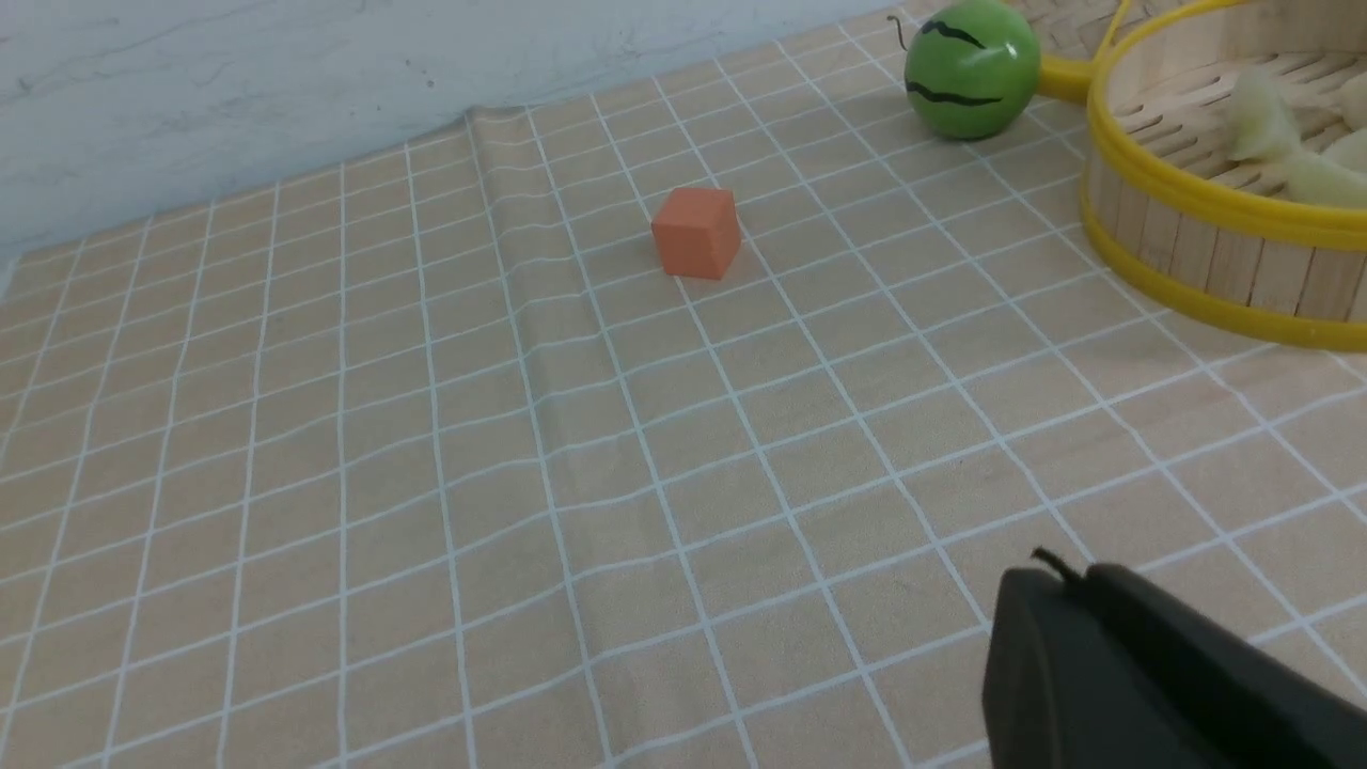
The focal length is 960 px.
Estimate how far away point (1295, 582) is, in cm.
33.7
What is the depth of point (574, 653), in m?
0.374
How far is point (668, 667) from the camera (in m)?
0.361
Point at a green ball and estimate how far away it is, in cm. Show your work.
Location: (975, 44)
Edges: (905, 69), (1039, 69)
Size in pixels = 1039 - 905 = 134 px
Real size ~ 7.4 cm
Distance from the camera = focal length * real size / size in pixels = 960 * 7.4 / 134 = 53.0 cm
